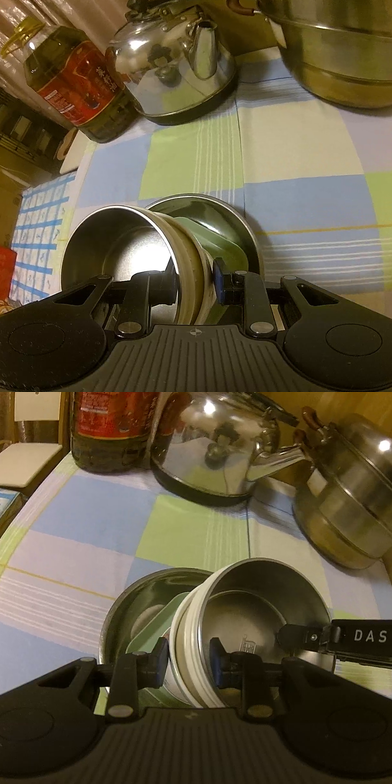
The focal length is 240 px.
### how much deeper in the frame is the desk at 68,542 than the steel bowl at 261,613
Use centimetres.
approximately 11.2 cm

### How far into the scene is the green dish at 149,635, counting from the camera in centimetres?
approximately 26.8 cm

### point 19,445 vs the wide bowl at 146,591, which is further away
point 19,445

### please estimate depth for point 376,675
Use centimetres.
approximately 33.6 cm

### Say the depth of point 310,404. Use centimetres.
approximately 36.2 cm

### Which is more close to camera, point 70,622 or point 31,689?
point 31,689

